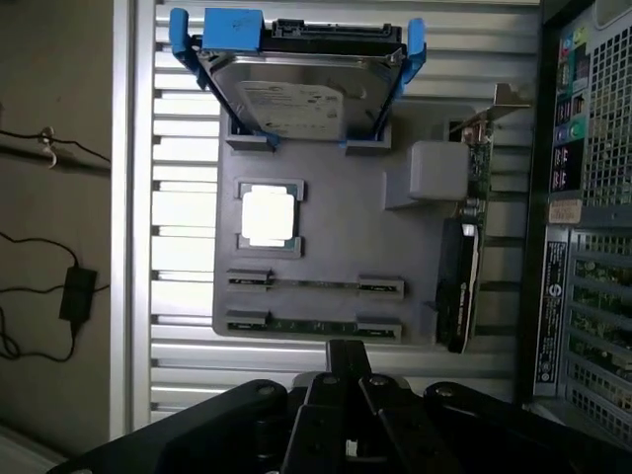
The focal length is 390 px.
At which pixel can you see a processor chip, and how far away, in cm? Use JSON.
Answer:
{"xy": [269, 216], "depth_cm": 31.7}

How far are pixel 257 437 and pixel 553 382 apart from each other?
317mm

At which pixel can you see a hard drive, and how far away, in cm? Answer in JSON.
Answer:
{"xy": [301, 94], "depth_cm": 22.0}

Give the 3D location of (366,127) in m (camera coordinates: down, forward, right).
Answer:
(-0.083, 0.282, 0.038)

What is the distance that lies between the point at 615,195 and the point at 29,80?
1540 millimetres

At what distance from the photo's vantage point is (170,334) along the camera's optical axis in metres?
0.347

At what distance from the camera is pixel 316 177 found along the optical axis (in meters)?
0.329

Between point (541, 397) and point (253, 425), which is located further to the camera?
point (541, 397)

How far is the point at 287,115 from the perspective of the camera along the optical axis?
259mm

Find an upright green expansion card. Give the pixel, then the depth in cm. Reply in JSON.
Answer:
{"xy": [464, 268], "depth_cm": 25.8}

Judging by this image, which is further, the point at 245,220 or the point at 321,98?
the point at 245,220

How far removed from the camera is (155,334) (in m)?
0.347

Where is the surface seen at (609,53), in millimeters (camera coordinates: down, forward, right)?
(-125, 255, 195)

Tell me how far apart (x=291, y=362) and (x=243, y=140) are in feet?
0.635

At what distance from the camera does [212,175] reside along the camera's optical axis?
339 mm

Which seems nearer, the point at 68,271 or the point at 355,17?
the point at 355,17

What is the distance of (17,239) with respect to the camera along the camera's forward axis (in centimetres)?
122.3

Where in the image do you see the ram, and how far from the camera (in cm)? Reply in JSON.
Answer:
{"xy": [314, 324], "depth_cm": 33.3}

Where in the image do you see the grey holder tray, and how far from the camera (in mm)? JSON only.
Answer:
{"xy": [336, 248], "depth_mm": 331}

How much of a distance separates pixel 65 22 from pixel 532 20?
1392 mm

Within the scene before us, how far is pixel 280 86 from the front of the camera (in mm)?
210

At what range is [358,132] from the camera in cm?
29.4
